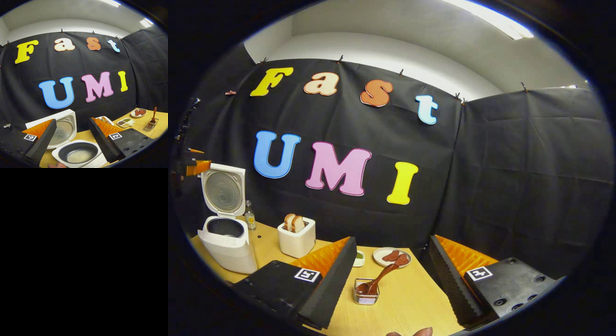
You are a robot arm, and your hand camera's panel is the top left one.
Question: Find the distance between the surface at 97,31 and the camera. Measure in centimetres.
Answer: Somewhere near 97.1 centimetres.

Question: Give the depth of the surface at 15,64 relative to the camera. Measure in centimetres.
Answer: Roughly 49.9 centimetres from the viewpoint.

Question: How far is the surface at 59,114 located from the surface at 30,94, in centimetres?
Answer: My estimate is 45.8 centimetres.

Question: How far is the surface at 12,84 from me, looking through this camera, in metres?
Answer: I'd estimate 0.469 metres.

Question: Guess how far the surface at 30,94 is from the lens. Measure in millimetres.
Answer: 533 millimetres or so.

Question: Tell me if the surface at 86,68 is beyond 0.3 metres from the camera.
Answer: Yes.

